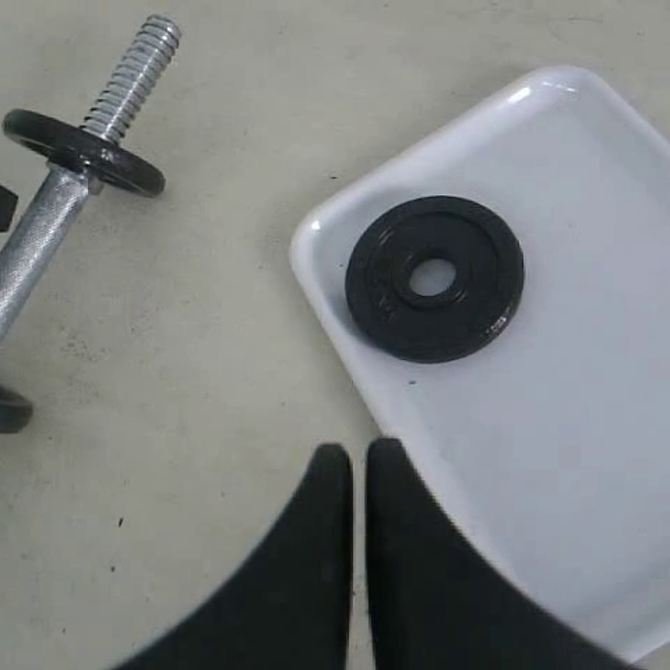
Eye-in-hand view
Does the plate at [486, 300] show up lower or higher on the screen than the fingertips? higher
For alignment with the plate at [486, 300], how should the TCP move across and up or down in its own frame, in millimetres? 67 mm to the right and 43 mm down
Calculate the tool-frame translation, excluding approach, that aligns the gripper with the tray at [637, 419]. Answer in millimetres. 129 mm to the right and 84 mm down
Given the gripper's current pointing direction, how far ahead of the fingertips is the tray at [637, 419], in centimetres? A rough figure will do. 17 cm
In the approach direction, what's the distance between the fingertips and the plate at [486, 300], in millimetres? 215 mm
